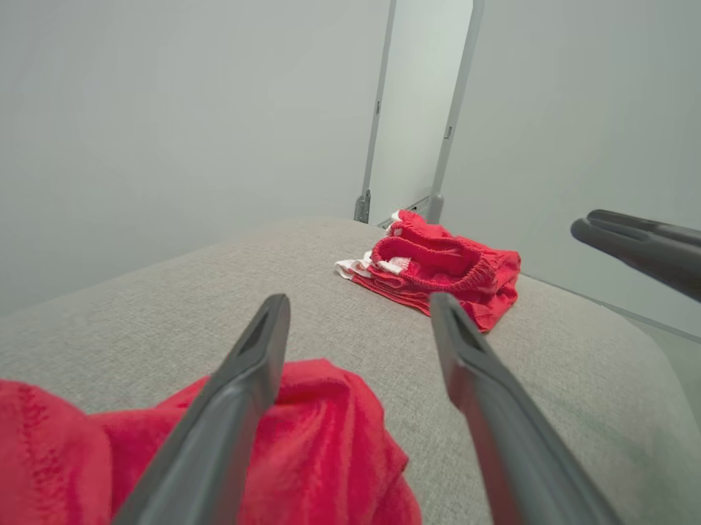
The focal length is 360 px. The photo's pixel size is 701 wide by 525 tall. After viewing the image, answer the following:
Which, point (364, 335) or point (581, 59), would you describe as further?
point (581, 59)

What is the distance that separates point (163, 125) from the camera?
0.594m

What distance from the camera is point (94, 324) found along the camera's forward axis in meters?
0.266

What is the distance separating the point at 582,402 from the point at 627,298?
0.927 meters

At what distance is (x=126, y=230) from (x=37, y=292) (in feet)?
0.493

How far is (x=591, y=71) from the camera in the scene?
0.882m

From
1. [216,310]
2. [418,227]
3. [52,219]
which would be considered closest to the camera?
[216,310]

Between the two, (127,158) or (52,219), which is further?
(127,158)

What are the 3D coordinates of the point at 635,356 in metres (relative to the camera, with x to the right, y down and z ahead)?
(0.279, 0.092, 0.329)

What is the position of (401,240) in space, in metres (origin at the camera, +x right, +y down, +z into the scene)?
(0.048, -0.020, 0.335)

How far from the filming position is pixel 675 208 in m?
0.880

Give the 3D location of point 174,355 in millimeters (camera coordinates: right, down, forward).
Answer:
(-117, 62, 241)

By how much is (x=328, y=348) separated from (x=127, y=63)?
51.8 cm

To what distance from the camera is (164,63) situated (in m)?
0.560

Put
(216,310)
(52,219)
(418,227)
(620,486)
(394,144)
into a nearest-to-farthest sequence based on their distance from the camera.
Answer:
(620,486), (216,310), (418,227), (52,219), (394,144)

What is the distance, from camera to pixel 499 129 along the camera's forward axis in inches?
40.25

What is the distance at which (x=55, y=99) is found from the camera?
465 mm

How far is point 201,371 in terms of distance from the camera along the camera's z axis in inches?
9.06

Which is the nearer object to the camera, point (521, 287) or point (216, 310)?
point (216, 310)

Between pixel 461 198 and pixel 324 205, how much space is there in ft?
1.431

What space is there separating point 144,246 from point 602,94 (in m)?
1.108

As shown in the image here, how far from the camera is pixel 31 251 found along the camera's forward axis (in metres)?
0.498

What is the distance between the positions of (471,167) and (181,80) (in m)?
0.807
